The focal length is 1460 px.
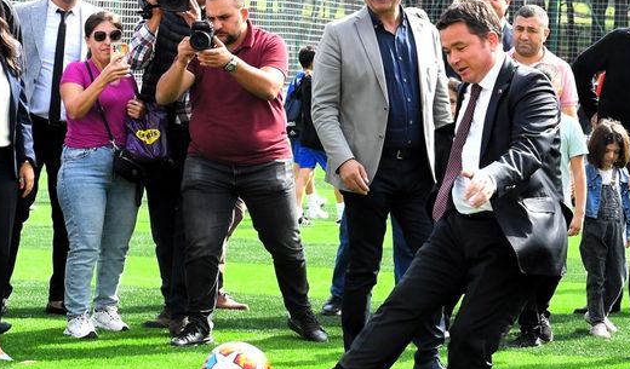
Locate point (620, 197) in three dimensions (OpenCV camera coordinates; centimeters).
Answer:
(203, 9, 962)

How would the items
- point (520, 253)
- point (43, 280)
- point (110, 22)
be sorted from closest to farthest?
point (520, 253)
point (110, 22)
point (43, 280)

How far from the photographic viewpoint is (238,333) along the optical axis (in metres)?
8.93

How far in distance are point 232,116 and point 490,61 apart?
272 centimetres

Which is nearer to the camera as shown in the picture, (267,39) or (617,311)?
(267,39)

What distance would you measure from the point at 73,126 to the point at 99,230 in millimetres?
655

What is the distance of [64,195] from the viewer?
8845 millimetres

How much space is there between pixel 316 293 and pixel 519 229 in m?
5.46

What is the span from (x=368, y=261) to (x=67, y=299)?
2226 mm

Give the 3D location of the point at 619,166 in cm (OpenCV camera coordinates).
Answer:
(198, -12, 945)

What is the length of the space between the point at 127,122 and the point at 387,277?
358 centimetres

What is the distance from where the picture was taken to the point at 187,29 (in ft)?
27.8

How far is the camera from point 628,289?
437 inches

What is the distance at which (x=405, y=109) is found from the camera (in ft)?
24.4

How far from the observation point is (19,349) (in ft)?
27.0

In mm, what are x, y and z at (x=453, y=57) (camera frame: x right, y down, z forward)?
(543, -498, 5695)

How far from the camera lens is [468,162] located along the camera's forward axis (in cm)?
576

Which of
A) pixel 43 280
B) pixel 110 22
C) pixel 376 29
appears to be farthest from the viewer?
pixel 43 280

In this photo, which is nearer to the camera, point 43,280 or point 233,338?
point 233,338

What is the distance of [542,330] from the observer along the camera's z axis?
28.8 ft

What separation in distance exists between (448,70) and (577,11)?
79.8ft

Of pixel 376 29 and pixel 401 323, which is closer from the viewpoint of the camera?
pixel 401 323

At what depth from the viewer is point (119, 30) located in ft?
29.1
